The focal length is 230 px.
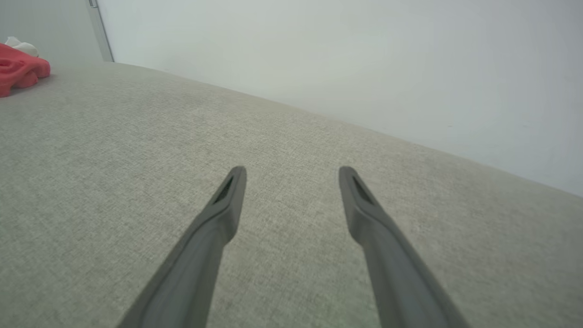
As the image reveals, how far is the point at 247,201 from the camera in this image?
0.163 meters

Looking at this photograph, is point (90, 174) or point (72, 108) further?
point (72, 108)

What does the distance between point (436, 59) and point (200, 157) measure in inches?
16.06

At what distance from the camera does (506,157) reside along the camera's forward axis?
40.0 cm

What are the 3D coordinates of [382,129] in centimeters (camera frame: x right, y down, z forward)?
(18.9, -7.2, 47.4)

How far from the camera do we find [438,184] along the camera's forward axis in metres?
0.207

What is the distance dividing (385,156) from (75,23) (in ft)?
3.156

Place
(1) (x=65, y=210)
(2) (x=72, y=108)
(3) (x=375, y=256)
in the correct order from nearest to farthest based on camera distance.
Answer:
(3) (x=375, y=256), (1) (x=65, y=210), (2) (x=72, y=108)

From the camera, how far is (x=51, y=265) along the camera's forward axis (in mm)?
114

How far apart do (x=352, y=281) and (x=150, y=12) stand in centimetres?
79.7

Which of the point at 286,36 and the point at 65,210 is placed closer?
the point at 65,210

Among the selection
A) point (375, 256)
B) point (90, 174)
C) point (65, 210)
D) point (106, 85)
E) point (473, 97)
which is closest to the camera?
point (375, 256)

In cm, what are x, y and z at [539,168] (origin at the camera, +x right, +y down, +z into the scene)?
(43.2, 0.8, 38.5)

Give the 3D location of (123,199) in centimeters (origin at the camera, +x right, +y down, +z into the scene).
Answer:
(-11.3, 2.4, 15.3)

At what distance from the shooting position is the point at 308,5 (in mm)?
429

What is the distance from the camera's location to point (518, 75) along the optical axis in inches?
13.46

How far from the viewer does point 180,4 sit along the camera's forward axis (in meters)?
0.554

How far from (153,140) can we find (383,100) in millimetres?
402

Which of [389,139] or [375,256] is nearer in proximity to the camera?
[375,256]

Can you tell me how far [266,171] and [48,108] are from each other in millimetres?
278

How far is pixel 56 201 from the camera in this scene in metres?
0.147

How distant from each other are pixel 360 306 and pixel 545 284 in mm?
122

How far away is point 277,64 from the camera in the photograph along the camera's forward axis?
0.512 m
